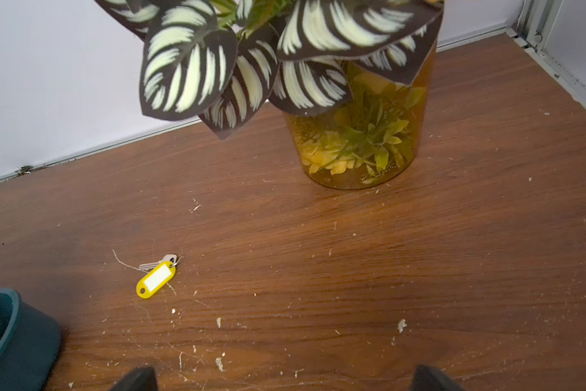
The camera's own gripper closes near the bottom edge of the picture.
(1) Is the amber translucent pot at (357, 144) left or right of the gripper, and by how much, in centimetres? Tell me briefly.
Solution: 7.5cm right or so.
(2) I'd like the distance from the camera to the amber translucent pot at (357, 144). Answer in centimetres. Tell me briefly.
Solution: Close to 27.4cm.
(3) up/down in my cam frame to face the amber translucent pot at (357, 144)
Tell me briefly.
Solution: Up, toward the amber translucent pot at (357, 144).
